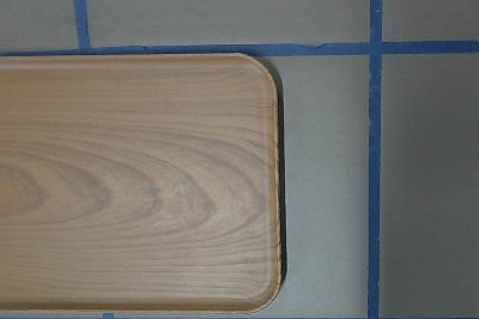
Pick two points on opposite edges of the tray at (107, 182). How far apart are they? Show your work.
Actual span: about 22.1 cm
Opposite edges: (105, 56), (105, 308)
Span in the image = 308 - 56 = 252 px
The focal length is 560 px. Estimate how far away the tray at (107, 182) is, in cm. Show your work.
Depth = focal length * actual span / span in the image = 560 * 22.1 / 252 = 49.1 cm
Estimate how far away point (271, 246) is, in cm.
48.9
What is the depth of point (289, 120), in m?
0.470
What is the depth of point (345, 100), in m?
0.465
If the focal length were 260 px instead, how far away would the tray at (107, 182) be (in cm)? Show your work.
Depth = focal length * actual span / span in the image = 260 * 22.1 / 252 = 22.8 cm
